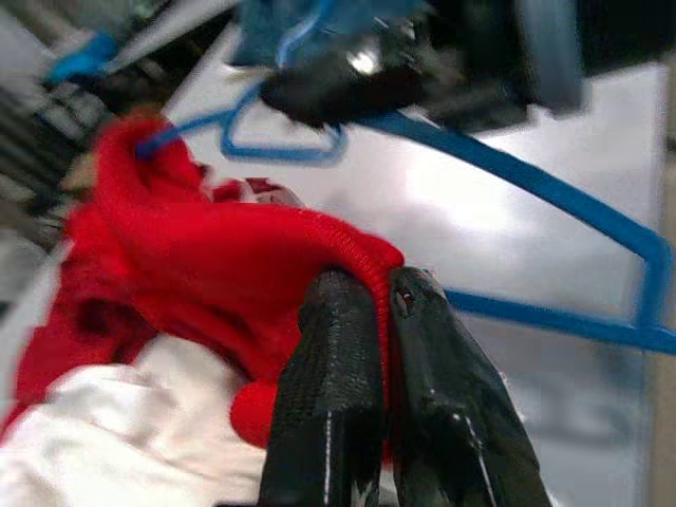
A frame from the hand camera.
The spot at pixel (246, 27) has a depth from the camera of 19.2 in.
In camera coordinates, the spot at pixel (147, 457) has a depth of 7.8 in.
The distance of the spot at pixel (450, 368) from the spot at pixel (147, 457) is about 7.6 in.
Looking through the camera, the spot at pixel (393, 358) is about 2.7 in away.
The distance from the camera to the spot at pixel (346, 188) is 13.8 in.
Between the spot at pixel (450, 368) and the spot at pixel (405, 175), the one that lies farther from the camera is the spot at pixel (405, 175).
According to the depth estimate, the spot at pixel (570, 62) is 3.8 in from the camera.
